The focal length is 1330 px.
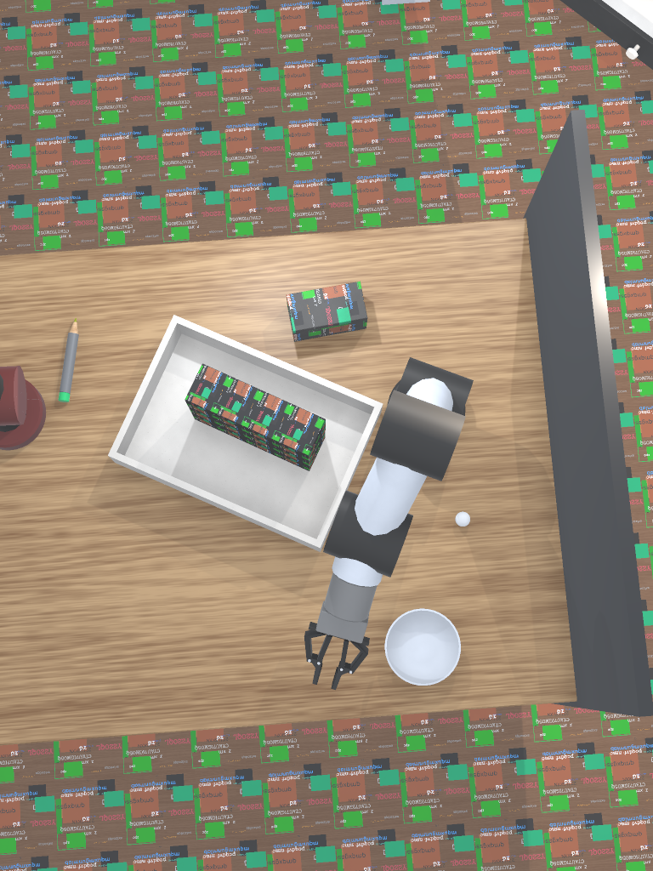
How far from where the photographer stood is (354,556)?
1.98 meters

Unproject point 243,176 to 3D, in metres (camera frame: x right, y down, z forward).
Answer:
(-0.197, -0.615, 3.152)

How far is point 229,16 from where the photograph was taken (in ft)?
10.57

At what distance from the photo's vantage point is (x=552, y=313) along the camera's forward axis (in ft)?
7.07

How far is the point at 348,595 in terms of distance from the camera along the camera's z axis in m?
2.00

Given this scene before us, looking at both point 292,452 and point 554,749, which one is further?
point 554,749

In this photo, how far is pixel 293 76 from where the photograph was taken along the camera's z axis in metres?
3.19

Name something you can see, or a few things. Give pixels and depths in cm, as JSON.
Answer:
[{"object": "ball", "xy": [462, 519], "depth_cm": 221.0}, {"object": "box", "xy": [256, 417], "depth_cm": 209.0}]

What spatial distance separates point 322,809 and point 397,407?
53.36 inches

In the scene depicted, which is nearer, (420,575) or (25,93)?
(420,575)

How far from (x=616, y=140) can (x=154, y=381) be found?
1488 mm

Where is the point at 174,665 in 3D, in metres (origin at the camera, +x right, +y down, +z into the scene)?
(-0.251, 0.380, 2.192)

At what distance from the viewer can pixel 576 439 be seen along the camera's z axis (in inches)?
80.21

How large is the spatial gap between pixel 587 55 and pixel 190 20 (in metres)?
0.97

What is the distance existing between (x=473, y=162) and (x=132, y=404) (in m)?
1.32

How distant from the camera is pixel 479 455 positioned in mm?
2254

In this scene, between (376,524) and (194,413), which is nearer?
(376,524)

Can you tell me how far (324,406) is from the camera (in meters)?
2.27
